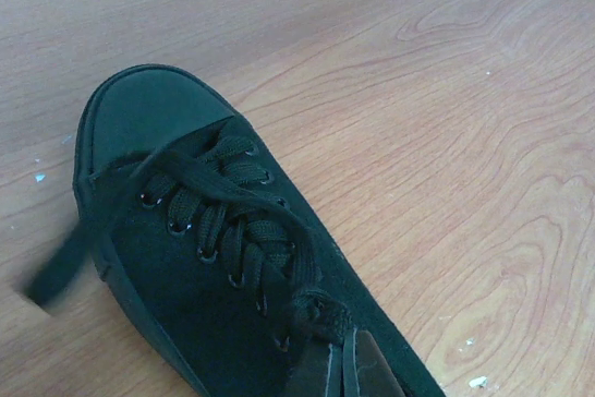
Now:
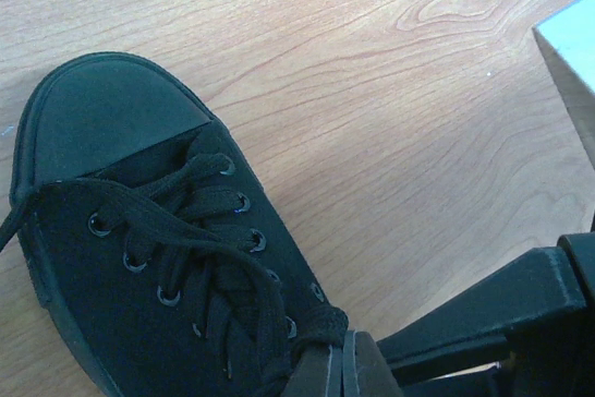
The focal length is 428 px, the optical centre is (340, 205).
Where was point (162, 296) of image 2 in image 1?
[201, 255]
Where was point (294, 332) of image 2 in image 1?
[318, 277]
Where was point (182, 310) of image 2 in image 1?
[219, 264]
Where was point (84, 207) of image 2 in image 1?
[134, 186]
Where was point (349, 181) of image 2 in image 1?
[362, 171]
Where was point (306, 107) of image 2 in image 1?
[319, 109]
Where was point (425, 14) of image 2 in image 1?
[423, 25]
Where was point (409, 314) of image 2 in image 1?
[427, 286]
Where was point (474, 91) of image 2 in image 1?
[475, 88]
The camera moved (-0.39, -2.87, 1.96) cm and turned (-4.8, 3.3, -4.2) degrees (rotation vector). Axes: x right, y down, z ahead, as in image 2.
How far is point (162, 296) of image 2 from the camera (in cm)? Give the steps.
Match in image 1: (201, 255)
Lens distortion: small
With the camera's turn undone = (201, 255) rotated by (4.8, -3.3, 4.2) degrees = (172, 208)
Disparity in y = 208 - 296 = -88 px
Pixels from centre = 208 - 205 = 3 px
Depth = (focal length * move down - pixels from centre * move ahead) / disparity = (428 * (-2.87) - 3 * 1.96) / (-88) = (-1228.36 - 5.88) / (-88) = -1234.24 / (-88) = 14.0 cm
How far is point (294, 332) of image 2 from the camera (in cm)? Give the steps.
Match in image 1: (318, 277)
Lens distortion: small
With the camera's turn undone = (318, 277) rotated by (4.8, -3.3, 4.2) degrees = (290, 238)
Disparity in y = 238 - 332 = -94 px
Pixels from centre = 238 - 205 = 33 px
Depth = (focal length * move down - pixels from centre * move ahead) / disparity = (428 * (-2.87) - 33 * 1.96) / (-94) = (-1228.36 - 64.68) / (-94) = -1293.04 / (-94) = 13.8 cm
